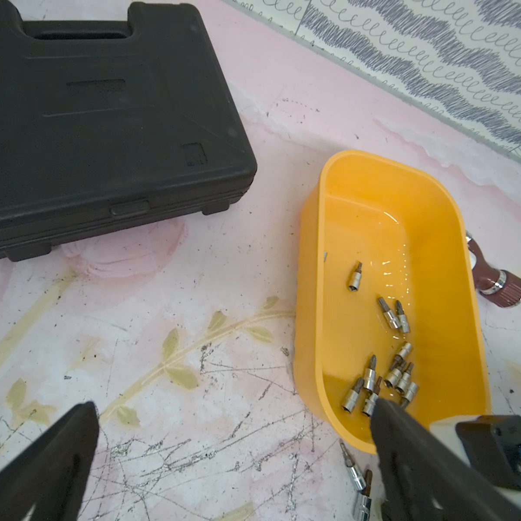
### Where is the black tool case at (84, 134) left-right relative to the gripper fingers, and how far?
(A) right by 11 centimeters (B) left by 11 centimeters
B

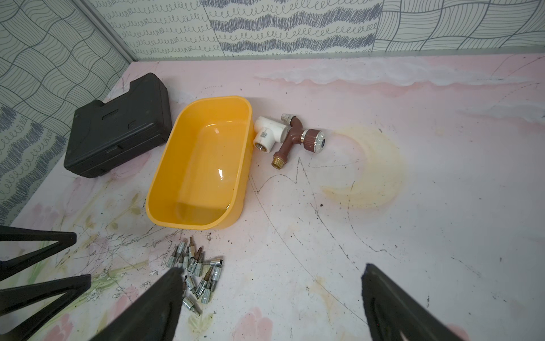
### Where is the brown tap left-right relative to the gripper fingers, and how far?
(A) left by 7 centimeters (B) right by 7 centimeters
B

